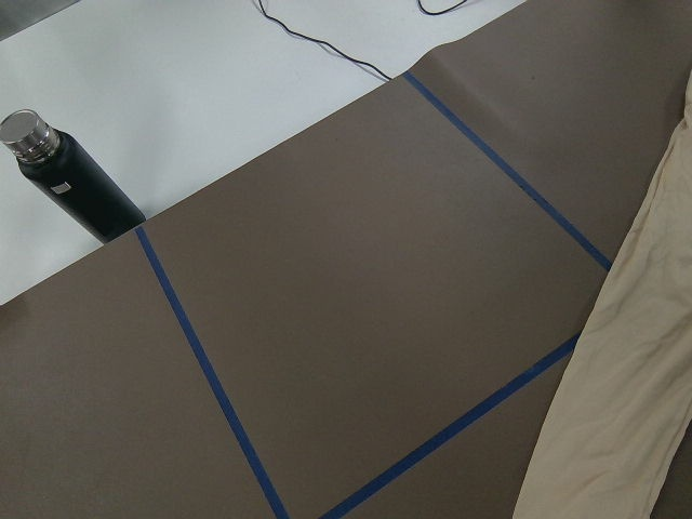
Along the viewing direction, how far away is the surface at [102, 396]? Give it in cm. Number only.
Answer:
52.4
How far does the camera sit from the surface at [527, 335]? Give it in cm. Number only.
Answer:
49.6
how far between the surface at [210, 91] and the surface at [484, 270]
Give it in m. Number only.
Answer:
0.580
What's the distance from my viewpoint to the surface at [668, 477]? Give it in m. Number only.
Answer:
0.428
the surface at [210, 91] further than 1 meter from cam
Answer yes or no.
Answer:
no
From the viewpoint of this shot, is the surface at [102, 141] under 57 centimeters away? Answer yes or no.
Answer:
no
